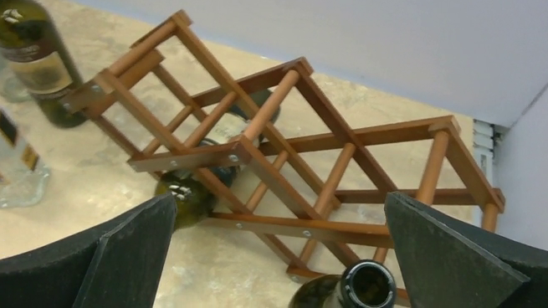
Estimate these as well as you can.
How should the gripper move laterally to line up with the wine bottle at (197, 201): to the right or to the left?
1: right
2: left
2
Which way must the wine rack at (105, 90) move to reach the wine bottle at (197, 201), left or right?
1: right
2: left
1
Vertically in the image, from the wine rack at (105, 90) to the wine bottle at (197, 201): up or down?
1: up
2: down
2
